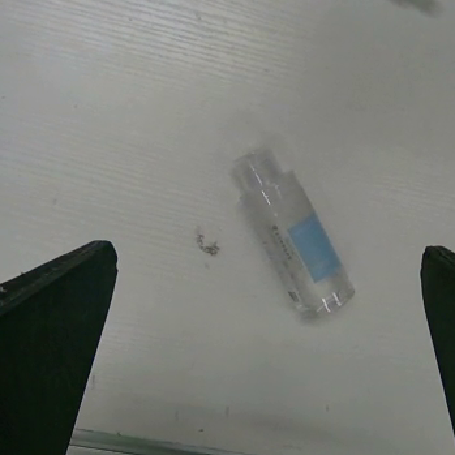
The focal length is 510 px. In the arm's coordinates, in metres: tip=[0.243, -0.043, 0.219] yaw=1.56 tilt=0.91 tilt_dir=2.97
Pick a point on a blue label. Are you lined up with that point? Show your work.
Blue label: at (308, 234)
Where the gripper would land if lowered vertically: (218, 224)
Offset right in the picture ≈ 0.054 m
Offset up in the picture ≈ -0.004 m
Picture right, in the arm's axes = (cos(yaw), sin(yaw)) = (cos(1.56), sin(1.56)) = (0.011, 1.000)
Picture up, in the arm's axes = (-sin(yaw), cos(yaw)) = (-1.000, 0.011)
Move = offset right * picture right + offset up * picture up = 0.054 * (0.011, 1.000) + (-0.004) * (-1.000, 0.011) = (0.005, 0.054) m
New position = tip + move = (0.243, -0.043) + (0.005, 0.054) = (0.248, 0.011) m
Length of the move = sqrt(0.005^2 + 0.054^2) = 0.054 m
Lined up (within 0.02 m)? 0.054 >= 0.02, so no
